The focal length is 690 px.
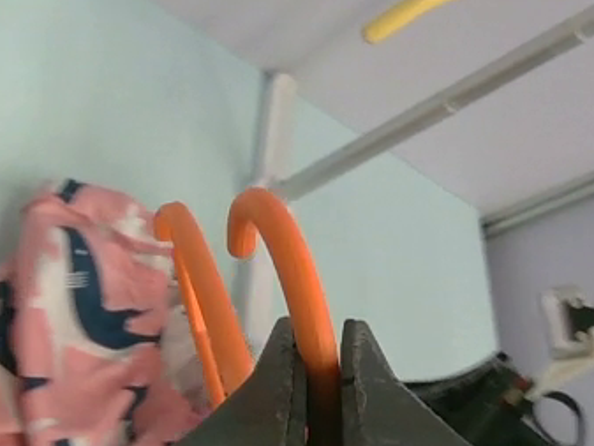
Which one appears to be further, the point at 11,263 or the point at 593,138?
the point at 593,138

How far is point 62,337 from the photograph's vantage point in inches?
18.73

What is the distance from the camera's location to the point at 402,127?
62.8 cm

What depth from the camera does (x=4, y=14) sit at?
24.50 inches

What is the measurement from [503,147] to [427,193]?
131 mm

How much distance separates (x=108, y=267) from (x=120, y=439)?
0.12 meters

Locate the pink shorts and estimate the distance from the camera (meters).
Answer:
[30, 327], 0.467 meters

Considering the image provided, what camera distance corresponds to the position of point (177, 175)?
2.287ft

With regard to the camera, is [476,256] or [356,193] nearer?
[356,193]

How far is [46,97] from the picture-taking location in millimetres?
621

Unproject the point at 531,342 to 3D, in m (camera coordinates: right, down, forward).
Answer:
(0.368, 0.188, 1.054)

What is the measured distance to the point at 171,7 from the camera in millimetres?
771

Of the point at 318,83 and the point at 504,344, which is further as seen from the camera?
the point at 504,344

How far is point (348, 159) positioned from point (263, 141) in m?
0.15

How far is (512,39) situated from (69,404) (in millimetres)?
633

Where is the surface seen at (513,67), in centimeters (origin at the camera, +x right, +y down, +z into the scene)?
(17.7, -12.6, 55.7)

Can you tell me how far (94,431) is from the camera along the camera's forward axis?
1.520ft

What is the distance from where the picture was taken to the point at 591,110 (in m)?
0.92
